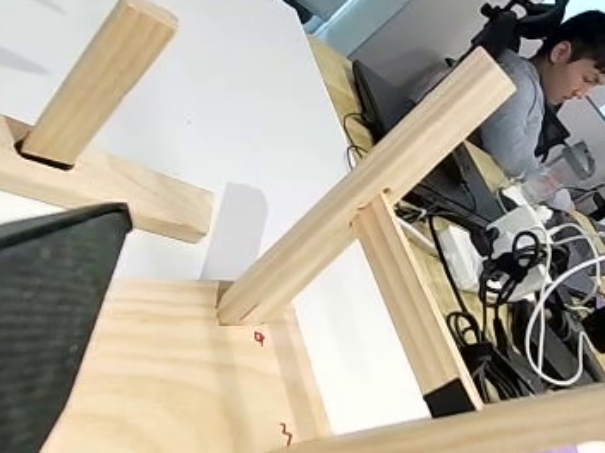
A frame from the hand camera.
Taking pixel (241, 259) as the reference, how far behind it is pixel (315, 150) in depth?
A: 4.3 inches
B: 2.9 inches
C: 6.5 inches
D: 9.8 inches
C
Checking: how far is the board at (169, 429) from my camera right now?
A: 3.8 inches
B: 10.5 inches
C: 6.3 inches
B
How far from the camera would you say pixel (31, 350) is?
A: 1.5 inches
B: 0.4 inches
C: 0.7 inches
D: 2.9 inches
D
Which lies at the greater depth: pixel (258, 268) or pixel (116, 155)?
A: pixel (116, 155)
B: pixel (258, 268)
A
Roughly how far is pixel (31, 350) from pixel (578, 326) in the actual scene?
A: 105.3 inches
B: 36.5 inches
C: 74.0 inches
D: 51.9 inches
B
